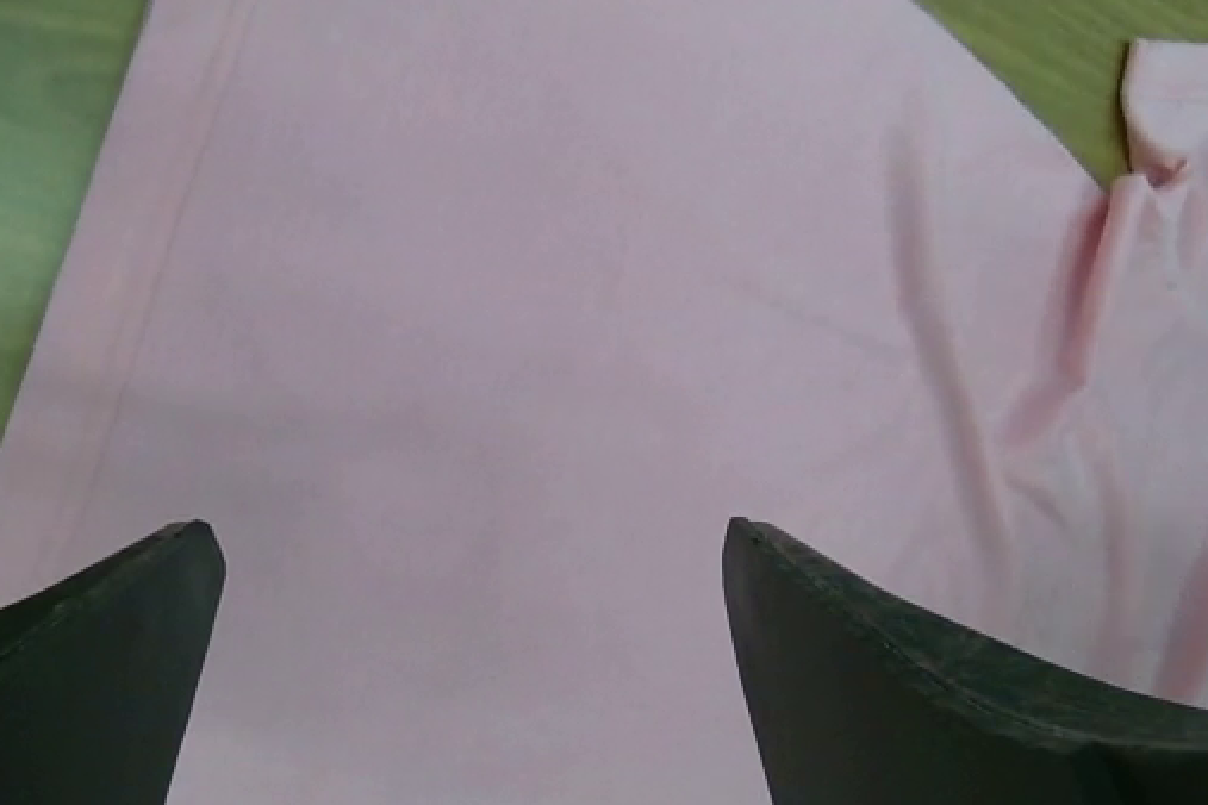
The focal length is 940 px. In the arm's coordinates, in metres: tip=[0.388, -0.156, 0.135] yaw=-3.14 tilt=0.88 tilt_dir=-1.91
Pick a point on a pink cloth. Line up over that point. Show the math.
Pink cloth: pixel (525, 282)
Going straight down, the gripper lands at: (324, 467)
Gap right in the image ≈ 0.059 m
Gap up in the image ≈ 0.052 m
Image right, in the arm's axes = (cos(yaw), sin(yaw)) = (cos(-3.14), sin(-3.14)) = (-1.000, -0.002)
Image up, in the arm's axes = (-sin(yaw), cos(yaw)) = (0.002, -1.000)
Move = gap right × image right + gap up × image up = 0.059 × (-1.000, -0.002) + 0.052 × (0.002, -1.000) = (-0.059, -0.052) m
New position = tip + move = (0.388, -0.156) + (-0.059, -0.052) = (0.329, -0.208) m
Distance to move = √((-0.059)² + (-0.052)²) = 0.079 m
Lined up already (within 0.02 m)? 0.079 ≥ 0.02, so no
